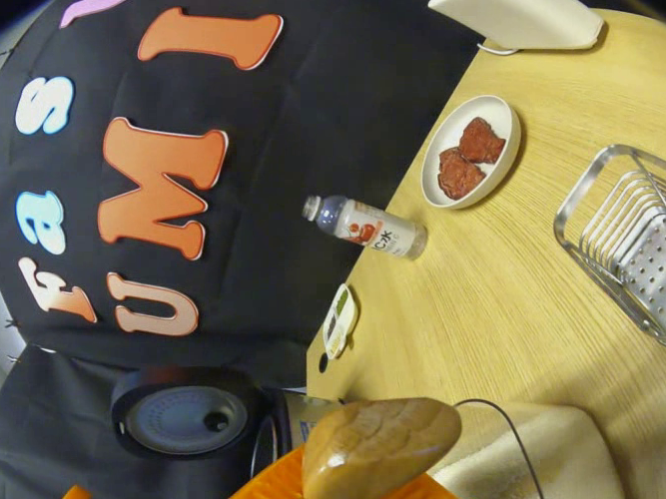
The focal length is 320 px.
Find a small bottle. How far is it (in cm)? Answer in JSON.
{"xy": [367, 227], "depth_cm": 43.6}
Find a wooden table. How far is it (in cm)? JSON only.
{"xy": [522, 302], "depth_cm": 26.3}
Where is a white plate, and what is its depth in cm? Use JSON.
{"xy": [455, 130], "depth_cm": 41.3}
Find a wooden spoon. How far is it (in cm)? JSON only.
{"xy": [380, 452], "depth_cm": 7.6}
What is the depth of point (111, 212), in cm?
62.6
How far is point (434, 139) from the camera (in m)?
0.44
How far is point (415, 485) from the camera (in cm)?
9.5
